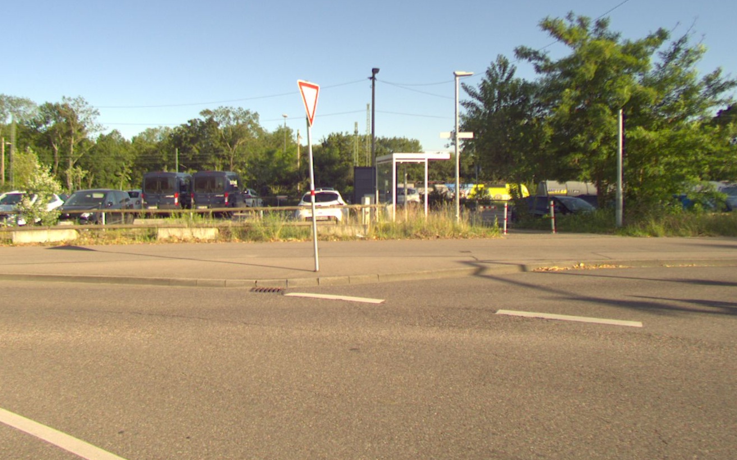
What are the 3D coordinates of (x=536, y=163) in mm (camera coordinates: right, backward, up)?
(6258, -21881, 2459)

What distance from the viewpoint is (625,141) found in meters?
20.1

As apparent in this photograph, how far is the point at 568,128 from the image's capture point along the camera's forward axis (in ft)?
67.5

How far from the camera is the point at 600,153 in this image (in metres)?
19.6

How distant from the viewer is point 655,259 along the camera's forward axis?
442 inches

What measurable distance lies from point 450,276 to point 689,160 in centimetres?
1157

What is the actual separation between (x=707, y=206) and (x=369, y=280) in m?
13.6

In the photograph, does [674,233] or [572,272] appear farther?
[674,233]

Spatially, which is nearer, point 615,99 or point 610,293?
point 610,293

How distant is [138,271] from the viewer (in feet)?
33.6

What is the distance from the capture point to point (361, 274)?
379 inches

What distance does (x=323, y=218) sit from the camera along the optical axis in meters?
18.7

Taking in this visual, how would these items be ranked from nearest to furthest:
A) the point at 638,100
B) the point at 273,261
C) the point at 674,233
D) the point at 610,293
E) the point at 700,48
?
the point at 610,293 < the point at 273,261 < the point at 674,233 < the point at 700,48 < the point at 638,100

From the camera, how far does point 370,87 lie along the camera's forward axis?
34.1m

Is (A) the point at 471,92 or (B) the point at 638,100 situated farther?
(A) the point at 471,92

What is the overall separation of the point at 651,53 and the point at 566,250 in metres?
10.3

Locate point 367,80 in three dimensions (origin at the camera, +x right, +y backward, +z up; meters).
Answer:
(-0.08, -34.91, 9.12)

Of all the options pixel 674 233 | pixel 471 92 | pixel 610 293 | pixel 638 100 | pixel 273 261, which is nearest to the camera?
pixel 610 293

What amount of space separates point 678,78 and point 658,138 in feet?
6.05

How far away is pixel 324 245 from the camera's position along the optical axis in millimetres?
14071

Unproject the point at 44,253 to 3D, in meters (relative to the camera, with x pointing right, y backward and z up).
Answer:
(-8.11, -13.33, -0.60)

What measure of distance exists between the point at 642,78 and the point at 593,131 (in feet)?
8.74

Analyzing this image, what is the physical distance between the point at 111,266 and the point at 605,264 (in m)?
9.50
